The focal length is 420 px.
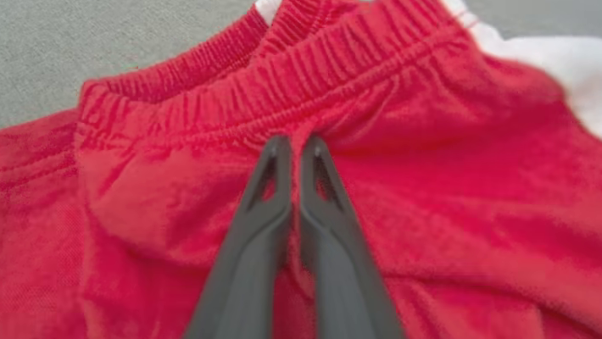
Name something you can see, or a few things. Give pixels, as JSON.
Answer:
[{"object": "shorts", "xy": [478, 207]}]

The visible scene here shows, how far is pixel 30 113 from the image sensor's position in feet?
0.582

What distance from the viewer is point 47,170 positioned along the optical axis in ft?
0.485

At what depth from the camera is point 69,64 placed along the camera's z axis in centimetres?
20.2

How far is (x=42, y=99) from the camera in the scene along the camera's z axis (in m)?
0.185

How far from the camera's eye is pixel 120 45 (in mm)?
214

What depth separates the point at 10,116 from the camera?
177mm

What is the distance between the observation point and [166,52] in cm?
21.1

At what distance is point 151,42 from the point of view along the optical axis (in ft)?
0.712
